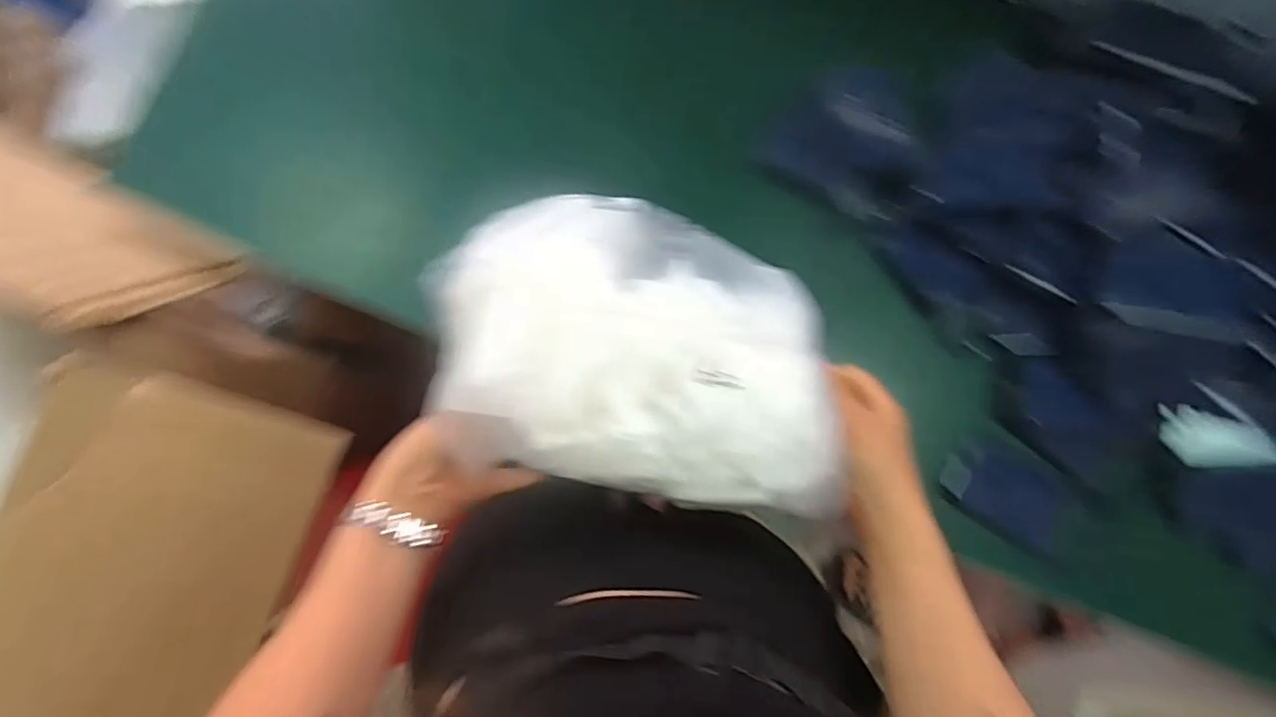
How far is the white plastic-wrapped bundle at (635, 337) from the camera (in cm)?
42.2
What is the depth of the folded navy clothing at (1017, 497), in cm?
59.9
